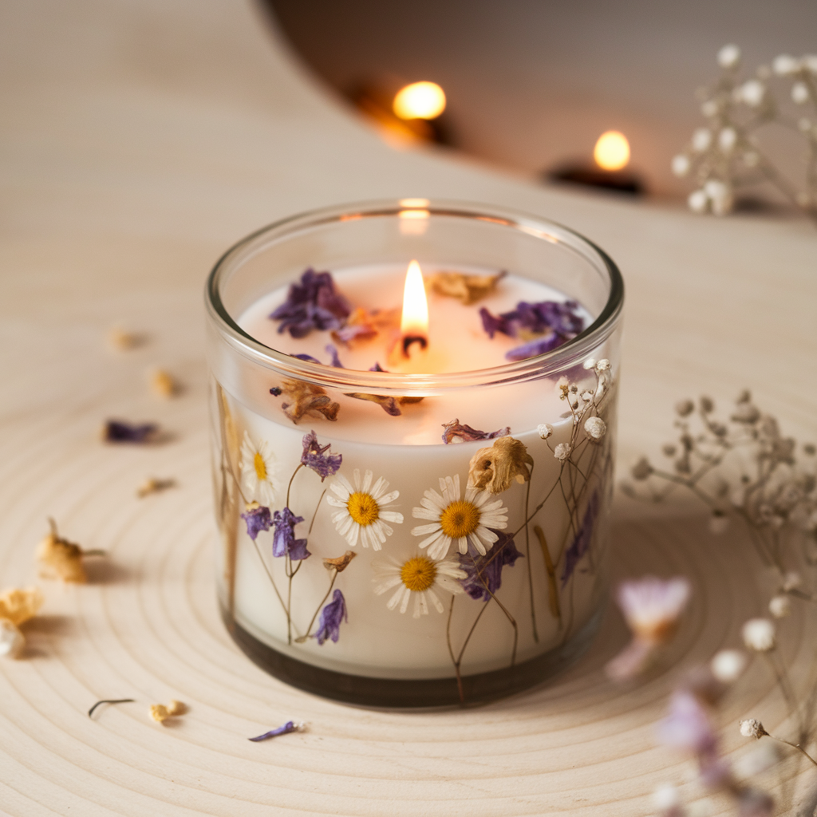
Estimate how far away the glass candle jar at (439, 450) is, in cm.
39.1
